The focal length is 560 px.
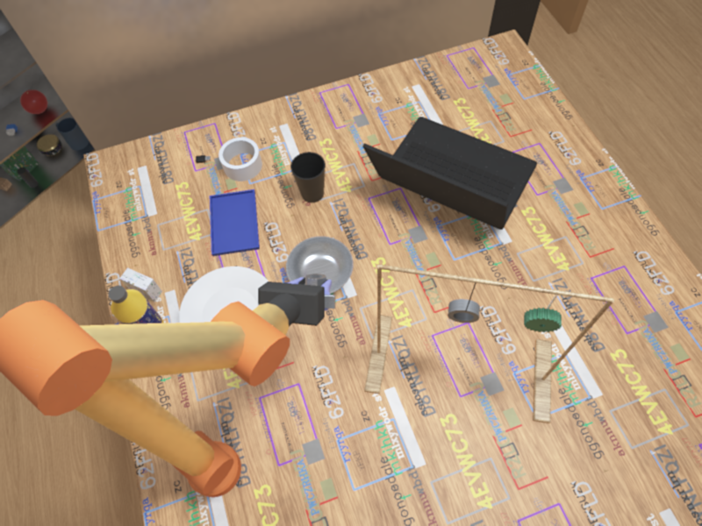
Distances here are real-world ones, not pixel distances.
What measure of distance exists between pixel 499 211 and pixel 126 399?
2.539ft

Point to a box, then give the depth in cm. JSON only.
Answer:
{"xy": [141, 284], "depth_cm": 114.1}

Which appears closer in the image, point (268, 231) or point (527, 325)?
point (527, 325)

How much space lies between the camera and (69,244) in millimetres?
1986

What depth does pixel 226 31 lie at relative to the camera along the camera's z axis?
4.594ft

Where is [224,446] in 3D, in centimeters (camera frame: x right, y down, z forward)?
(-22.7, 32.9, 100.3)

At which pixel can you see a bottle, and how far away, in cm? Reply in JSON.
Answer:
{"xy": [132, 307], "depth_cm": 103.8}

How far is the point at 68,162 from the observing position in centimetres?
215.6

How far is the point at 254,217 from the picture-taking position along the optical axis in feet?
4.186

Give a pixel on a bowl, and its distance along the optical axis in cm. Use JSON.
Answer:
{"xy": [321, 260], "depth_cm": 121.4}

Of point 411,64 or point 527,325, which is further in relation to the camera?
point 411,64

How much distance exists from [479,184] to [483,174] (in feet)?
0.109

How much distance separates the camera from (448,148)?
133.8 cm

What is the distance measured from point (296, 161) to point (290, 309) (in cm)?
56.2

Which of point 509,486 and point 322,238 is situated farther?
point 322,238

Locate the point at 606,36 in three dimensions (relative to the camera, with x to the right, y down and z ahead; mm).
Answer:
(1086, -963, 2378)

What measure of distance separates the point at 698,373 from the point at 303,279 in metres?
0.777

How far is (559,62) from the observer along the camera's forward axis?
2315mm

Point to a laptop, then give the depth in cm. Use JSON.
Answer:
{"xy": [458, 165], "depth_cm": 131.1}

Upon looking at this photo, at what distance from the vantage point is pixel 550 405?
103.8 centimetres

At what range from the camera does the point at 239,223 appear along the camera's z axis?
1.270 m
